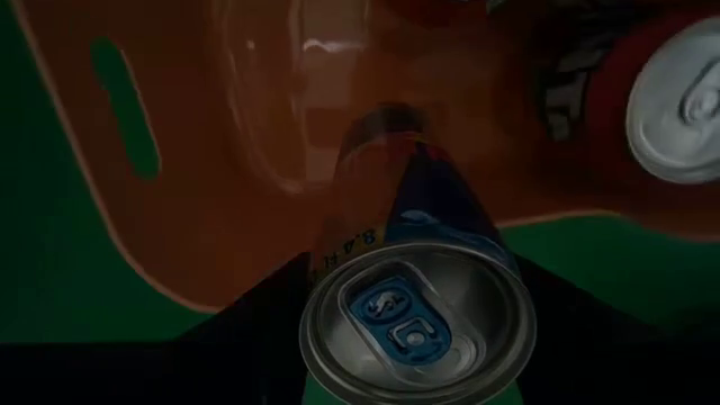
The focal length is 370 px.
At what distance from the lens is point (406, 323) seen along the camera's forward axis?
0.082 meters

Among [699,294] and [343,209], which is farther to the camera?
[699,294]

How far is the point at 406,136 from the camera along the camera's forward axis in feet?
0.410

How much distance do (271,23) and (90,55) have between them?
11.3 cm

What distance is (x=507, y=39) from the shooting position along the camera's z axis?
22.8 centimetres

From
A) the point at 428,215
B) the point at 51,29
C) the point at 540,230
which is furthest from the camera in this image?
the point at 540,230

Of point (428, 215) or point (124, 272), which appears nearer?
point (428, 215)

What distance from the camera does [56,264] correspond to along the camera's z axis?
29.2cm

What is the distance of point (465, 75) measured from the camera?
0.239 metres

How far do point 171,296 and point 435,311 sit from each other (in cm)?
12.8

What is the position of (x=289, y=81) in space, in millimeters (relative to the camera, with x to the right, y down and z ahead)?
(-48, -82, 243)

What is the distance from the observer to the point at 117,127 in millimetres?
160

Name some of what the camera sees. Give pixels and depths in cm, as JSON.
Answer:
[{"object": "slim can", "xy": [419, 322], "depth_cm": 8.2}]

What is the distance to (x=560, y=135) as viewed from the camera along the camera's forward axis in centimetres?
16.5

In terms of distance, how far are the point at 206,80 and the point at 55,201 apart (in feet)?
0.534

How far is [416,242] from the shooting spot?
0.076m

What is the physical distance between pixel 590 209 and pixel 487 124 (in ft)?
0.298

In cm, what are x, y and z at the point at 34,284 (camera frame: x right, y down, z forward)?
(-26.8, 6.5, 29.8)
